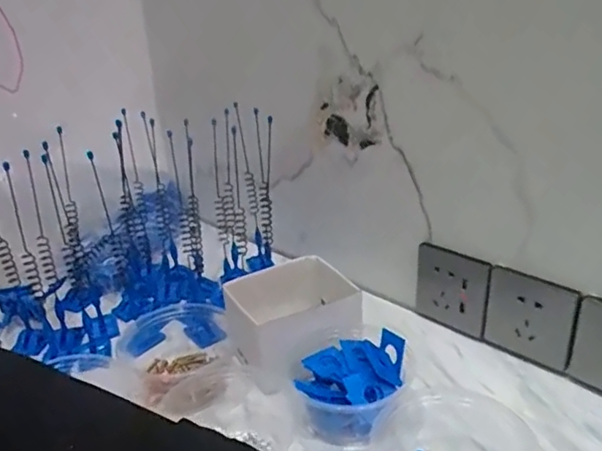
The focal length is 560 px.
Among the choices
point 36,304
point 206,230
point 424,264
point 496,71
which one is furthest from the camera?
point 206,230

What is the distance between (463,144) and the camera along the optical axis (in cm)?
55.2

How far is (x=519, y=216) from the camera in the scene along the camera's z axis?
0.53 meters

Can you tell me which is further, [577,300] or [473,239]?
[473,239]

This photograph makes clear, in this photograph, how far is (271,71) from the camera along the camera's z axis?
661 millimetres

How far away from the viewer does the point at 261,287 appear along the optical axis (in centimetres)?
60.0

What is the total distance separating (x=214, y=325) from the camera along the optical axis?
62.5 cm

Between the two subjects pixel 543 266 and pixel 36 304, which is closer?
pixel 543 266

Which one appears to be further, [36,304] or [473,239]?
[36,304]

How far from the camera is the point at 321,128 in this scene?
2.144ft

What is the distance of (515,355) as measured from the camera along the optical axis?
57.4 cm

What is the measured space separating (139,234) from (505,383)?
46.1 centimetres

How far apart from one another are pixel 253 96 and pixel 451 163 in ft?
0.83

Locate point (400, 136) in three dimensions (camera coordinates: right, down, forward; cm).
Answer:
(10.4, -9.3, 58.6)

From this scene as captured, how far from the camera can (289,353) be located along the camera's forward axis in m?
0.53

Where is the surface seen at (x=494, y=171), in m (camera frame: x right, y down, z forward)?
(0.186, -0.052, 0.540)

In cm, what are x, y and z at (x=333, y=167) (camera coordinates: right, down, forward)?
(3.9, -7.0, 67.6)

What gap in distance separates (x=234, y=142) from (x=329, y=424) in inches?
13.08

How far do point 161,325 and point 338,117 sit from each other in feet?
1.02

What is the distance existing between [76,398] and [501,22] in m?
0.44

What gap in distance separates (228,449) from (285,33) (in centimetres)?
47.9

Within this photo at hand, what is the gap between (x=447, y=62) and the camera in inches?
20.72

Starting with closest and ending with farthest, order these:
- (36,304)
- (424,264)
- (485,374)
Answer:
(485,374) → (424,264) → (36,304)
